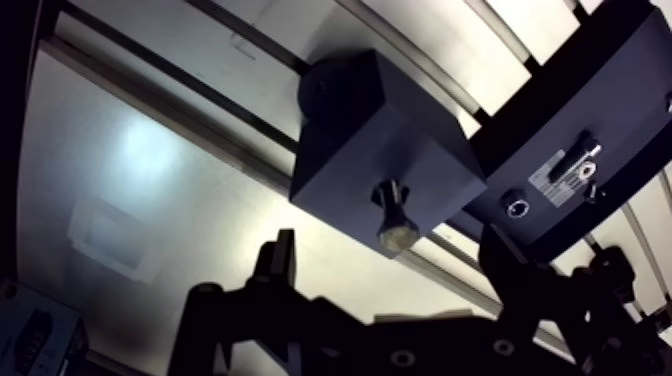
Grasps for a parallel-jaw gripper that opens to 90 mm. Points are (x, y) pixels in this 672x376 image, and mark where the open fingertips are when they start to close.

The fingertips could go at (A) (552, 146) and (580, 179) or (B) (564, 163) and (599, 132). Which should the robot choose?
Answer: A

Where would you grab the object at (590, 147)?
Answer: [[560, 150], [582, 167]]

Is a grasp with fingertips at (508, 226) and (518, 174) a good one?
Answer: Yes

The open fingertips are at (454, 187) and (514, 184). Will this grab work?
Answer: No

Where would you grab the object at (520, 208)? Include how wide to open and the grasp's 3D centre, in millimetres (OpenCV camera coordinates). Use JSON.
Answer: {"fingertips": [[491, 213], [536, 189]], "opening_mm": 41, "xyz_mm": [148, 8, 268]}

